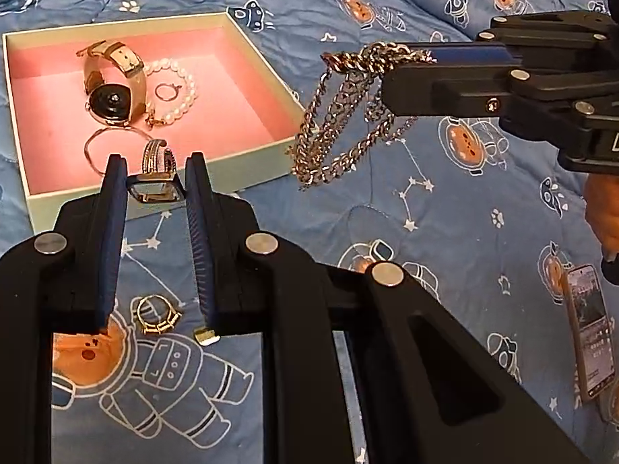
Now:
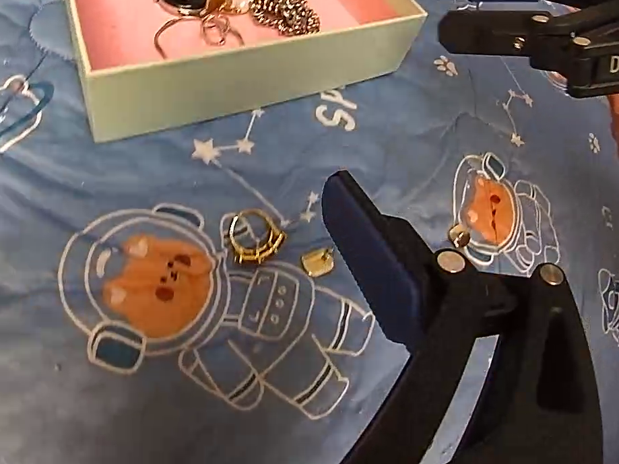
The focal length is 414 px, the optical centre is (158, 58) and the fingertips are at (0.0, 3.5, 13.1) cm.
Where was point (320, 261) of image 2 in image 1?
[208, 334]
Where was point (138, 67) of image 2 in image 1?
[67, 177]
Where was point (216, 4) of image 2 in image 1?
[138, 116]
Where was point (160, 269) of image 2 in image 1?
[85, 336]
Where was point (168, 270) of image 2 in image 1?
[91, 337]
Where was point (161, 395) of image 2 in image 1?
[87, 426]
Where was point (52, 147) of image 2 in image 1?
[1, 241]
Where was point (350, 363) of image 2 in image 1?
[231, 410]
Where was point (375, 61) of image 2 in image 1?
[272, 169]
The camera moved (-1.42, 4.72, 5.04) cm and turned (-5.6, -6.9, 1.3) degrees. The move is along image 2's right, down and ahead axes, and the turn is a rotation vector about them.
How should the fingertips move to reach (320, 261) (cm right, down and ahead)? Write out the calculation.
In image 1: (208, 334)
Lens distortion: too large to triangulate
Depth by eye ≈ 15.5 cm
Right of the camera ≈ 7.1 cm
Down from the camera ≈ 8.8 cm
Offset = (right, down, depth) - fingertips = (7.1, 8.8, 15.5) - (0.0, 3.5, 13.1) = (7.1, 5.3, 2.4) cm
If I closed now, would that point be between the fingertips? no
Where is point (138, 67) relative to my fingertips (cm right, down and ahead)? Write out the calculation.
In image 1: (67, 177)
Lens distortion: too large to triangulate
Depth by eye ≈ 16.7 cm
Right of the camera = (x - centre x) × depth / focal length = (138 - 158) × 16.7 / 414 = -0.8 cm
Down from the camera = (y - centre y) × depth / focal length = (67 - 58) × 16.7 / 414 = 0.4 cm
Offset = (right, down, depth) - fingertips = (-0.8, 0.4, 16.7) - (0.0, 3.5, 13.1) = (-0.8, -3.1, 3.6) cm
If I closed now, would that point be between the fingertips? no
